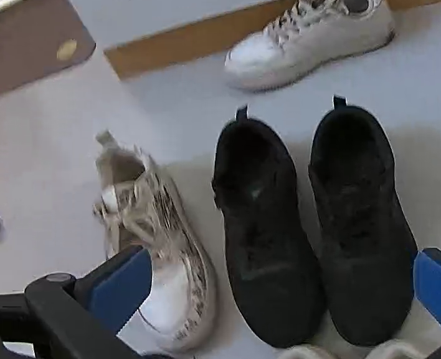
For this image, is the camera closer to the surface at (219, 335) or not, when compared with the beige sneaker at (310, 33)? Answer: Yep
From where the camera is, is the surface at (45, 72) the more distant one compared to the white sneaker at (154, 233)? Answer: Yep
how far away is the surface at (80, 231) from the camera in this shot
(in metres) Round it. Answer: 0.70
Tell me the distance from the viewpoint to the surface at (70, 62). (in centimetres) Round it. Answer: 95
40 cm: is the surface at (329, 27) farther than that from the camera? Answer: Yep
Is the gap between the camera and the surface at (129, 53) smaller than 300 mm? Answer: Nope
